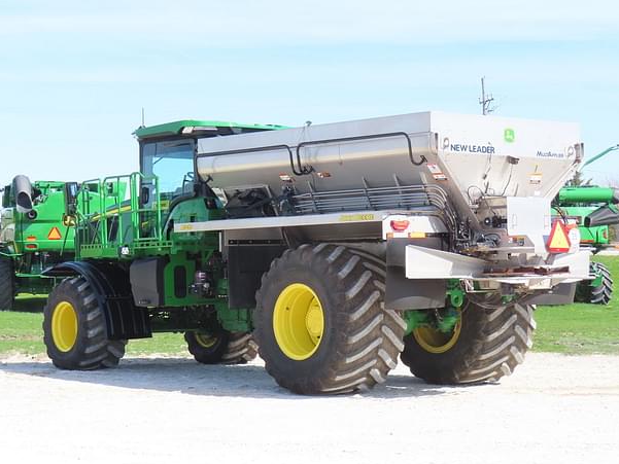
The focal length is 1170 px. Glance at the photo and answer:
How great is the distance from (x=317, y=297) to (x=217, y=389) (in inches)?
73.5

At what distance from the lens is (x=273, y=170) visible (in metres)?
13.2

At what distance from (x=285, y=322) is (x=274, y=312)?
171 mm

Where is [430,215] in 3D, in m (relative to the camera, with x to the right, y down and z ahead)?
(1.23, -0.17, 11.97)

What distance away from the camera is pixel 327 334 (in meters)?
12.0

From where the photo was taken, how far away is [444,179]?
11941mm

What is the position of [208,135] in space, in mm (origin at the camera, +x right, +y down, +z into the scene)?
(-1304, -1250, 15094)

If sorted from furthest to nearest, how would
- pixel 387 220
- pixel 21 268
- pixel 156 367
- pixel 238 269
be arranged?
pixel 21 268
pixel 156 367
pixel 238 269
pixel 387 220

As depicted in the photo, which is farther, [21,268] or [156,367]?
[21,268]

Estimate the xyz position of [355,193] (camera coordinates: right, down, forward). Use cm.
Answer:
(50, -41, 1262)

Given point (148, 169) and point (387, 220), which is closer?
point (387, 220)

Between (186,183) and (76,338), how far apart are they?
2568 millimetres

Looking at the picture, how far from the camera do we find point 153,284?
14.8 meters

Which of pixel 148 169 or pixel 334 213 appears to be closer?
pixel 334 213

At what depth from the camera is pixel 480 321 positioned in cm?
1338

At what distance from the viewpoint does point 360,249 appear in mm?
12398

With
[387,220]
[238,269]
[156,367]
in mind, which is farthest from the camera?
[156,367]

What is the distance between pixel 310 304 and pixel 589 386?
3304mm

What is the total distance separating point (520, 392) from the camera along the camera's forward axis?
41.5 feet

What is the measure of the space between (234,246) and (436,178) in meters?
2.94

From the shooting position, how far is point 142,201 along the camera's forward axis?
15613mm

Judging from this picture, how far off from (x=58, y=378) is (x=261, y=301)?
3115mm

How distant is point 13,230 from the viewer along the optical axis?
29657mm
